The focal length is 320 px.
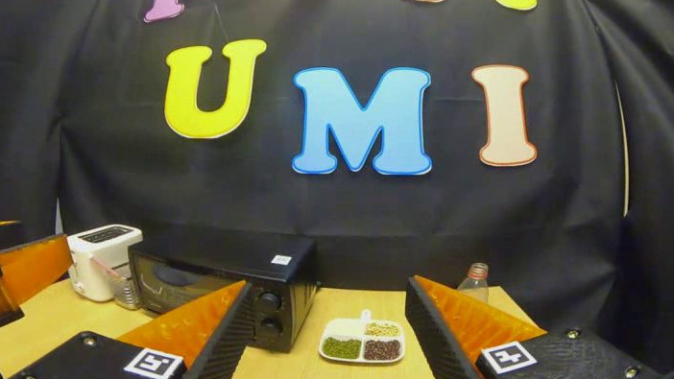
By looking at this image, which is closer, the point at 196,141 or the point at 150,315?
the point at 150,315

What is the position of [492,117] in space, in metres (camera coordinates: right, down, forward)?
(0.386, -0.191, 0.671)

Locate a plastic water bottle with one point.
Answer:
(472, 279)

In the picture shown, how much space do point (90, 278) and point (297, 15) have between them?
900mm

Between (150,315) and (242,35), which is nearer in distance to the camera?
(150,315)

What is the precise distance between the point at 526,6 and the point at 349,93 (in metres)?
0.647

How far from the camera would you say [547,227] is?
67.6 cm

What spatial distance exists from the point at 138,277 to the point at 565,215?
101.9 cm

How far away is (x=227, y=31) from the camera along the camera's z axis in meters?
0.722

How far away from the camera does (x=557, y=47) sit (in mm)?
626

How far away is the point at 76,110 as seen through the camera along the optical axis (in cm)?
78.5

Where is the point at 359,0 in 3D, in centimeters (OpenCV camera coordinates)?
(6.8, -57.0, 67.6)

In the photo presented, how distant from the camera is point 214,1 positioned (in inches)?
28.34

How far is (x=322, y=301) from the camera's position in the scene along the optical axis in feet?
2.275

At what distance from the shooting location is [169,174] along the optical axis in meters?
0.774

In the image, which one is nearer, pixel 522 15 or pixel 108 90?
pixel 522 15

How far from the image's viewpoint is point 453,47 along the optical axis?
0.664m

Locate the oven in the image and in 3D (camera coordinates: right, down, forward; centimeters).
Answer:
[228, 261], at (-18.1, 14.3, 48.9)

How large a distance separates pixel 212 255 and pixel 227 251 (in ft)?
0.108
